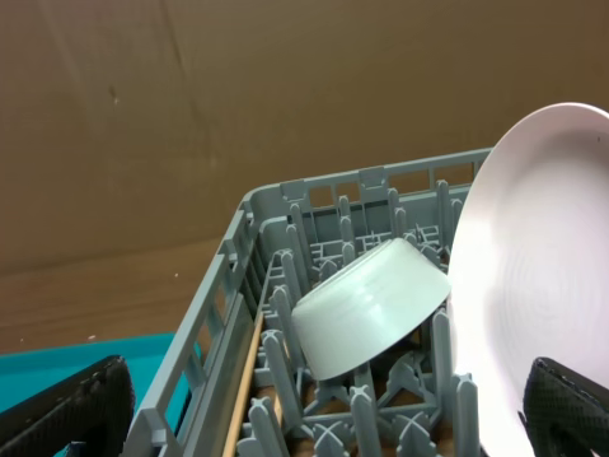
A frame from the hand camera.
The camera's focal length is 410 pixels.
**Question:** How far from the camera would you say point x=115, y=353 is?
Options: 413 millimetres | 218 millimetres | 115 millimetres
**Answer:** 413 millimetres

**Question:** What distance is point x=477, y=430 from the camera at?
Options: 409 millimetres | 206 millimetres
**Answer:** 206 millimetres

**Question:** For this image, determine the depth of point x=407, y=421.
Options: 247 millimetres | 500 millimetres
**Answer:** 247 millimetres

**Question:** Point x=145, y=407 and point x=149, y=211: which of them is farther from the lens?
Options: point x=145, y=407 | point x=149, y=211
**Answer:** point x=149, y=211

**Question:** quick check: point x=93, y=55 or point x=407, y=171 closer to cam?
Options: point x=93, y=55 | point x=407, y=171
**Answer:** point x=407, y=171

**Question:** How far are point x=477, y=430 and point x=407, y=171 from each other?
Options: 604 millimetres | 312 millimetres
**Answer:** 312 millimetres

